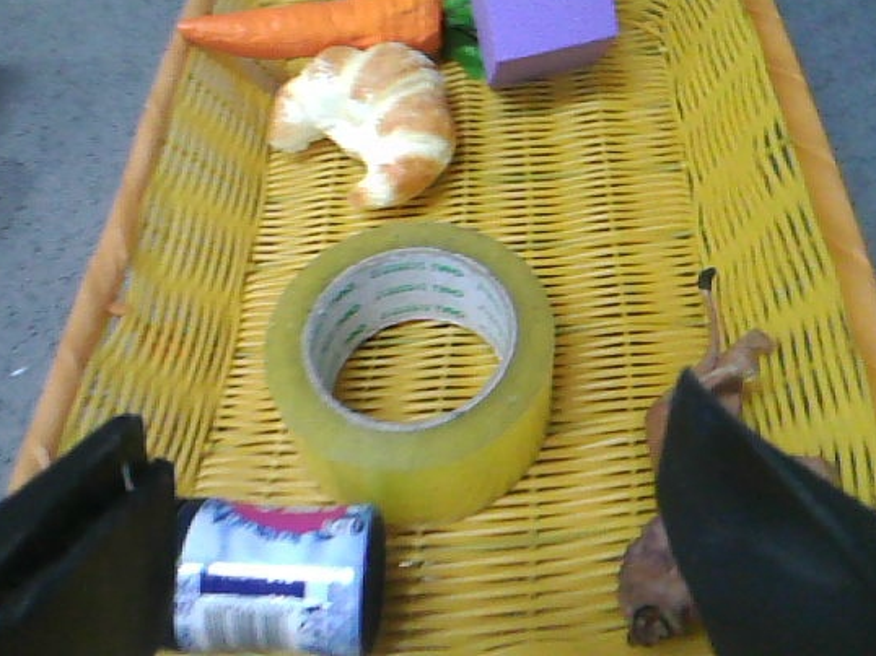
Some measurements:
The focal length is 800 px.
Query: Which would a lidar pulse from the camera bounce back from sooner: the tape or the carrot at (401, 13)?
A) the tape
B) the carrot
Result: A
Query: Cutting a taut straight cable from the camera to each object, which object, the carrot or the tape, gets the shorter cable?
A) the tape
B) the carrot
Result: A
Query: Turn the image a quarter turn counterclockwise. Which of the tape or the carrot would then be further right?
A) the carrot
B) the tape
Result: B
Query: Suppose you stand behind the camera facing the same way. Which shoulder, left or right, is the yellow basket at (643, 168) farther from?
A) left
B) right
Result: A
